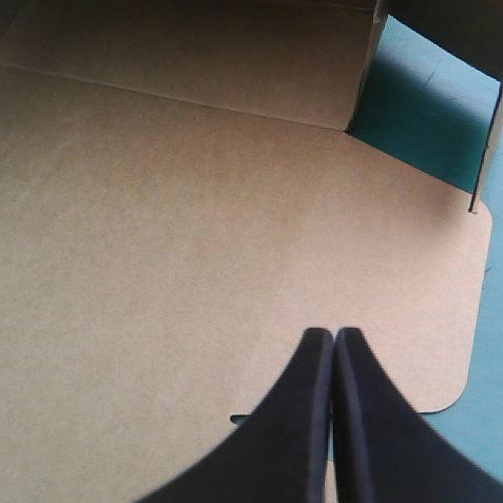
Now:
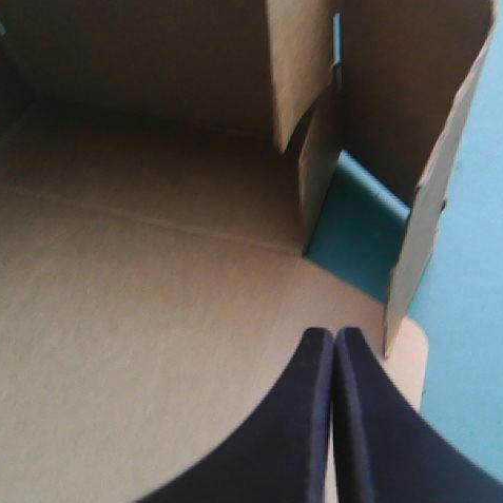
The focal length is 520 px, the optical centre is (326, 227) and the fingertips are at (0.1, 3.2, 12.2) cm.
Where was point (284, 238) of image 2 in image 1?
[327, 114]
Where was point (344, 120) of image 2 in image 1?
out of view
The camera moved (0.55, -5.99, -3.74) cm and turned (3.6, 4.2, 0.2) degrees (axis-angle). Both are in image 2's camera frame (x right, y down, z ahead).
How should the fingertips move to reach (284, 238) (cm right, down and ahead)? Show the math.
In image 1: (327, 114)
Lens distortion: small
Without the rotation = (327, 114) rotated by (-3.6, -4.2, -0.2) degrees = (289, 148)
Parallax in y = 148 - 238 = -90 px
Pixels from centre = 148 - 227 = -79 px
Depth = (focal length · move down - pixels from centre · move ahead) / parallax = (520 · (-5.99) - (-79) · (-3.74)) / (-90) = (-3114.8 - 295.46) / (-90) = -3410.26 / (-90) = 37.9 cm
Right of the camera = (x - centre x) · depth / focal length = (284 - 326) · 37.9 / 520 = -3.1 cm
Down from the camera = (y - centre y) · depth / focal length = (238 - 227) · 37.9 / 520 = 0.8 cm
Offset = (right, down, depth) - fingertips = (-3.1, 0.8, 37.9) - (0.1, 3.2, 12.2) = (-3.2, -2.4, 25.7) cm
Would closing now pinch that exact spot? no
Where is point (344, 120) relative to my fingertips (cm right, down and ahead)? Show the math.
In image 1: out of view, so can't triangulate
Depth ≈ 36.9 cm
Right of the camera = (x - centre x) · depth / focal length = (344 - 326) · 36.9 / 520 = 1.3 cm
Down from the camera = (y - centre y) · depth / focal length = (120 - 227) · 36.9 / 520 = -7.6 cm
Offset = (right, down, depth) - fingertips = (1.3, -7.6, 36.9) - (0.1, 3.2, 12.2) = (1.2, -10.8, 24.7) cm
Would closing now pinch that exact spot? no
